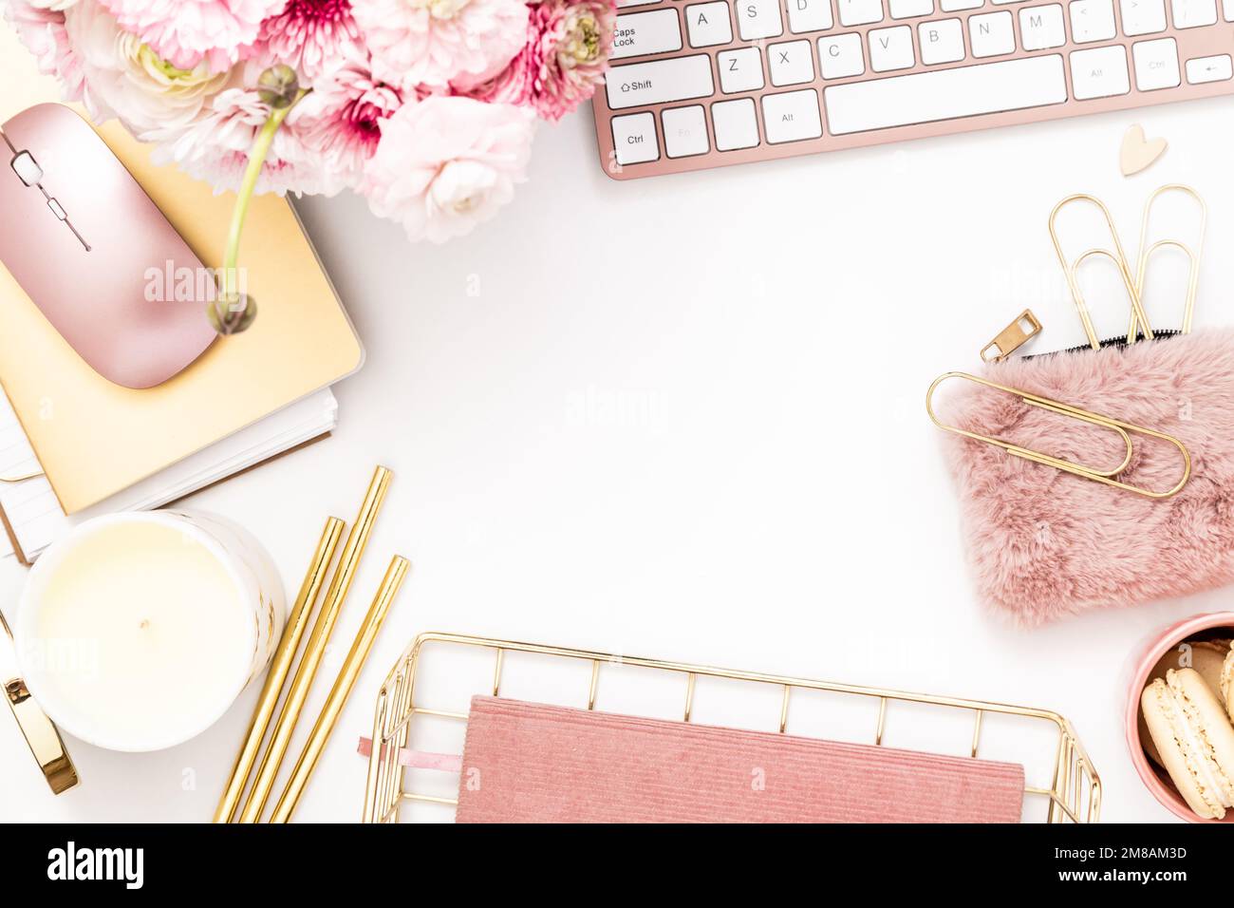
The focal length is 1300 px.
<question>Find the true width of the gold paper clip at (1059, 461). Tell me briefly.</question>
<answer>Approximately 0.023m.</answer>
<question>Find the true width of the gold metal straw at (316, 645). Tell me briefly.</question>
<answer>Approximately 0.006m.</answer>
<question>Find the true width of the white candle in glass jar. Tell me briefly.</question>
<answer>Approximately 0.082m.</answer>
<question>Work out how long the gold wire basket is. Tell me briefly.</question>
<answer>0.263m end to end.</answer>
